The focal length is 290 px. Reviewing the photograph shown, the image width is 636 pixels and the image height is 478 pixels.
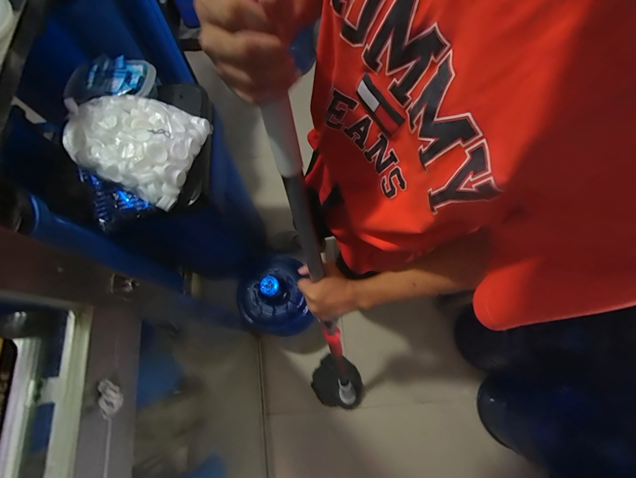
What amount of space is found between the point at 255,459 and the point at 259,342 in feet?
1.33

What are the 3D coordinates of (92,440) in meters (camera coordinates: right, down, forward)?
(-0.235, 0.210, 0.307)

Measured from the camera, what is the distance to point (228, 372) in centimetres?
120.4

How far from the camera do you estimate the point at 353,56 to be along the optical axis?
0.28 m

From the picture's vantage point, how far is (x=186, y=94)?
0.71 m

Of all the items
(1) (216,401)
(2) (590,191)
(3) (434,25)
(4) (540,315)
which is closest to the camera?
(2) (590,191)

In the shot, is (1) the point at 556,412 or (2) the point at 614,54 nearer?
(2) the point at 614,54

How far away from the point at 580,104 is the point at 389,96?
157mm

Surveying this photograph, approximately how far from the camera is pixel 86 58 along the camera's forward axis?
62.6cm

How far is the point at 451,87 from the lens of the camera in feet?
0.66

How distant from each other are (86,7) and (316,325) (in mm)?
1174

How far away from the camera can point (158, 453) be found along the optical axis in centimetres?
101.2

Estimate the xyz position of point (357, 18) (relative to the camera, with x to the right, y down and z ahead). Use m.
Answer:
(0.033, -0.184, 0.246)

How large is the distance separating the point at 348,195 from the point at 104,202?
484mm

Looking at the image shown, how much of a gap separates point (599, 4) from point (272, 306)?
0.91 metres

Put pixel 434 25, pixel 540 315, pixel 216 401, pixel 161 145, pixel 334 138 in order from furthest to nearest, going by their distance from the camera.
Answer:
pixel 216 401 → pixel 161 145 → pixel 334 138 → pixel 540 315 → pixel 434 25

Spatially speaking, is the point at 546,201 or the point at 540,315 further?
the point at 540,315

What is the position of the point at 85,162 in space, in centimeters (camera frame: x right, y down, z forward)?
(-41.3, -13.7, 52.5)

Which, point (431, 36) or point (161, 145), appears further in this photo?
point (161, 145)

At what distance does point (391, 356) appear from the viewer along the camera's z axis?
4.092 ft

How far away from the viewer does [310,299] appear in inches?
18.93

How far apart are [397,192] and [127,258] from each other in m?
0.55

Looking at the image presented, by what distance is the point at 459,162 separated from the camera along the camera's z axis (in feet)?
0.73
